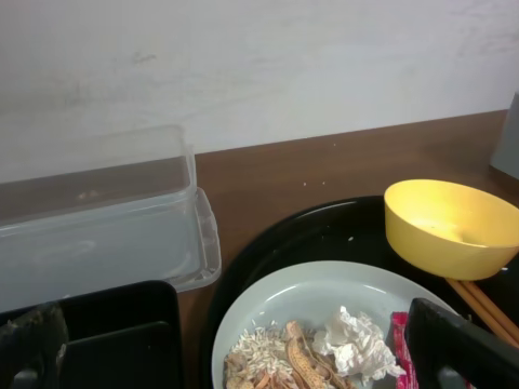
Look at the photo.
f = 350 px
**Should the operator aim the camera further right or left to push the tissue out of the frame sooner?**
left

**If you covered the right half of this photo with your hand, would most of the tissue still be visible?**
no

